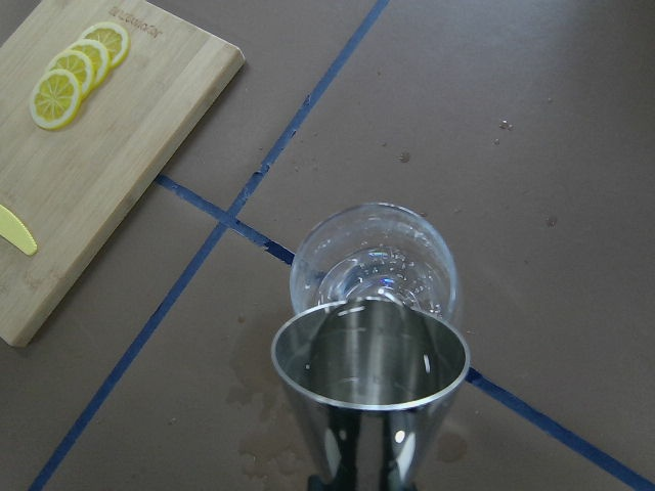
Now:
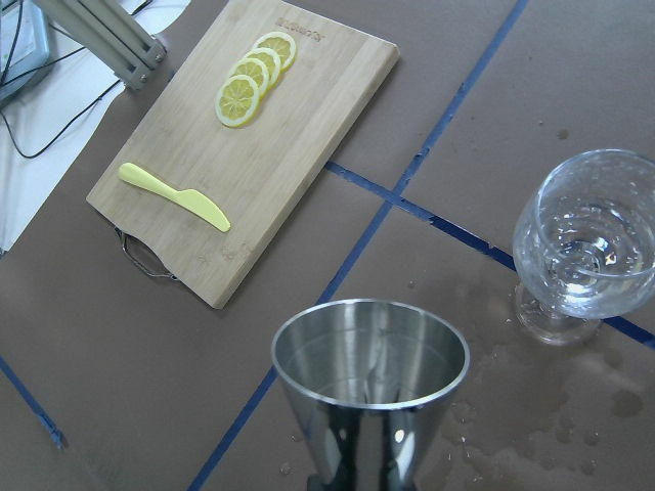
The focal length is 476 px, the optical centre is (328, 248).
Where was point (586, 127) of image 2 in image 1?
[428, 151]
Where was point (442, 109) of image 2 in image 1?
[286, 123]
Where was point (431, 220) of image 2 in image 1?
[266, 246]
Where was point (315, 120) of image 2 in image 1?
[145, 126]
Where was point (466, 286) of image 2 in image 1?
hidden
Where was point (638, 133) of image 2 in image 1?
[477, 160]
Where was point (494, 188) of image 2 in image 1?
[334, 213]
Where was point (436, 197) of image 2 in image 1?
[273, 221]
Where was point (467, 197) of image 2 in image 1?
[305, 222]
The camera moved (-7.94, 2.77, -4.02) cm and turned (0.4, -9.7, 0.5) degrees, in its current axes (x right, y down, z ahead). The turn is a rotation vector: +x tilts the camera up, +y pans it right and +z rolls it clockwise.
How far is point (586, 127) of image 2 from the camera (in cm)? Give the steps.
Match in image 1: (428, 151)
Lens distortion: small
Without the rotation = (428, 151) rotated by (-0.4, 9.7, -0.5) degrees = (515, 148)
Disparity in x = 515 - 586 = -71 px
Pixels from centre = 515 - 328 = 187 px
Depth = (focal length * move right - pixels from centre * move ahead) / disparity = (476 * (-7.94) - 187 * (-4.02)) / (-71) = (-3779.44 - (-751.74)) / (-71) = -3027.7 / (-71) = 42.6 cm
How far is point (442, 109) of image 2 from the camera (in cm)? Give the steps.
Match in image 1: (286, 123)
Lens distortion: small
Without the rotation = (286, 123) rotated by (-0.4, 9.7, -0.5) degrees = (366, 127)
Disparity in x = 366 - 442 = -76 px
Pixels from centre = 366 - 328 = 38 px
Depth = (focal length * move right - pixels from centre * move ahead) / disparity = (476 * (-7.94) - 38 * (-4.02)) / (-76) = (-3779.44 - (-152.76)) / (-76) = -3626.68 / (-76) = 47.7 cm
